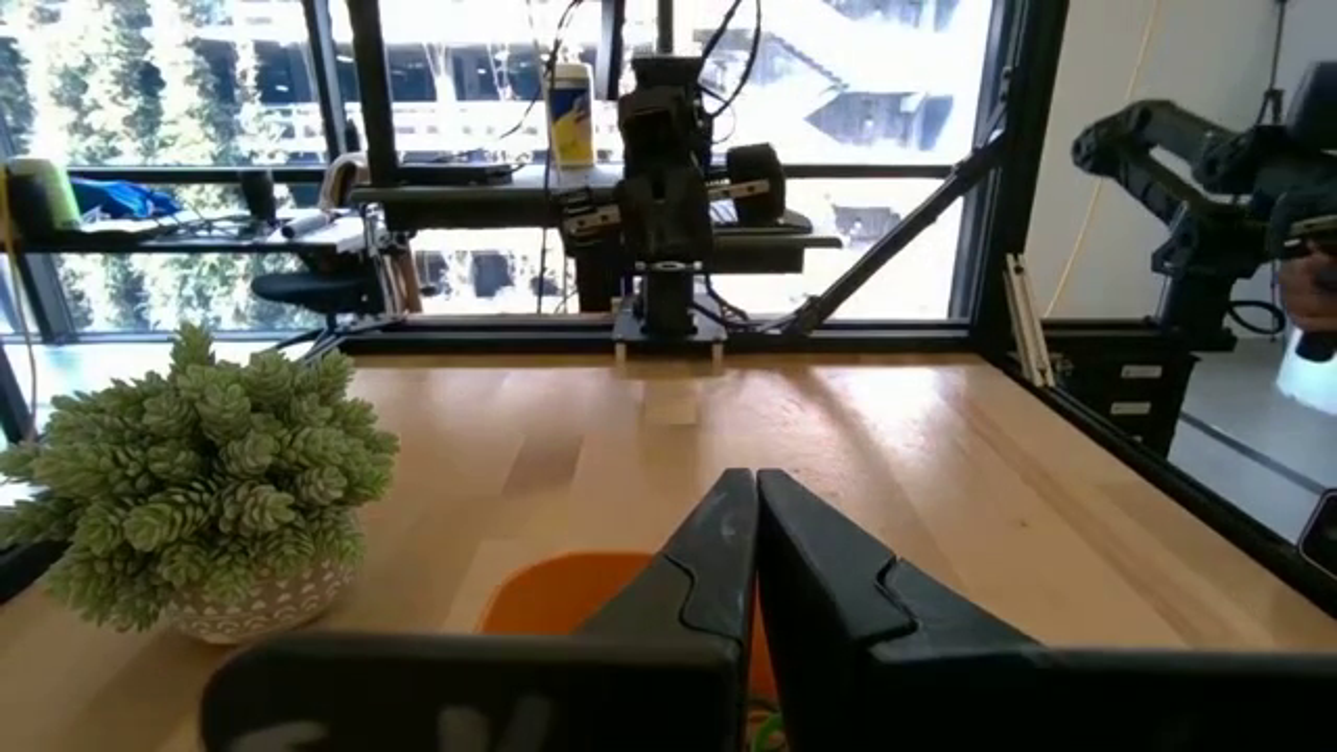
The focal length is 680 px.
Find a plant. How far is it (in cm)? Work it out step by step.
Position in the image: (205, 468)
Opposite edges: (160, 374), (233, 600)
Apparent span = √((233 − 160)² + (600 − 374)²) = 237 px
Real span ≈ 10.4 cm
Depth = focal length × real span / apparent span = 680 × 10.4 / 237 = 29.8 cm
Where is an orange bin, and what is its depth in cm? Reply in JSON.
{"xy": [554, 594], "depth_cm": 26.1}
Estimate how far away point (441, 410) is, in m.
0.609
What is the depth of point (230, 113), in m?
2.737
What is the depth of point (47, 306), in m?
3.451
